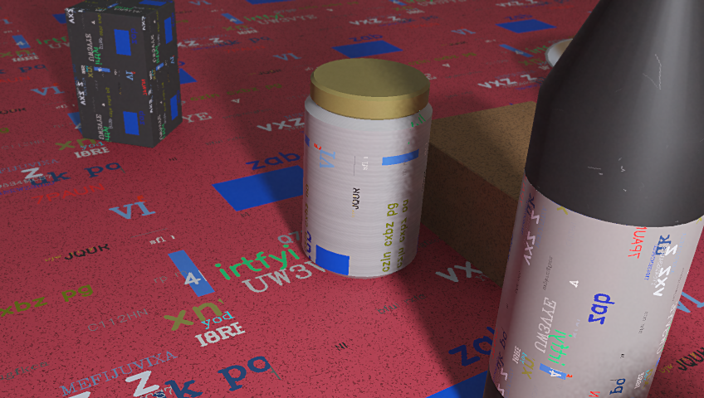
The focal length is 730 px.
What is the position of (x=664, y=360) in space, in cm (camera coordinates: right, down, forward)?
(18.9, 9.7, 44.0)

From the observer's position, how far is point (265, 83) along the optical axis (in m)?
0.823

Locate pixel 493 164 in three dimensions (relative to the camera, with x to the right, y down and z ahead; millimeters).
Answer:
(98, -24, 506)

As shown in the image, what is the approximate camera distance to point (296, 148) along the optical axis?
0.677 m

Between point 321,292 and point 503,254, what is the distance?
0.124m

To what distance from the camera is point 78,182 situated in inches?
23.53

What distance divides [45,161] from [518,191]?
404 millimetres

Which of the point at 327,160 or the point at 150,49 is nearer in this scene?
the point at 327,160

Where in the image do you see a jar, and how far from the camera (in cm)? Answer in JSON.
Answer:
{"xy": [364, 166], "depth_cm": 45.0}

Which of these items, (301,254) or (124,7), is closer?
(301,254)

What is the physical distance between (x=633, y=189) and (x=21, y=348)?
1.127 ft

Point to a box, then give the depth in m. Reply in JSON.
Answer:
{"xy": [125, 70], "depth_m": 0.629}

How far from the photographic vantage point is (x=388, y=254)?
48.7 cm

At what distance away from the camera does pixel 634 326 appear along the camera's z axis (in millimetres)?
302

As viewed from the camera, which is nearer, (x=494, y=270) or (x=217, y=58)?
(x=494, y=270)

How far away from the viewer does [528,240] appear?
31.1cm

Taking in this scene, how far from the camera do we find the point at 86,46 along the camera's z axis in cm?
62.7

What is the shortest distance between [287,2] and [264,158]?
55.9 cm

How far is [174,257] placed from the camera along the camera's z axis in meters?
0.510
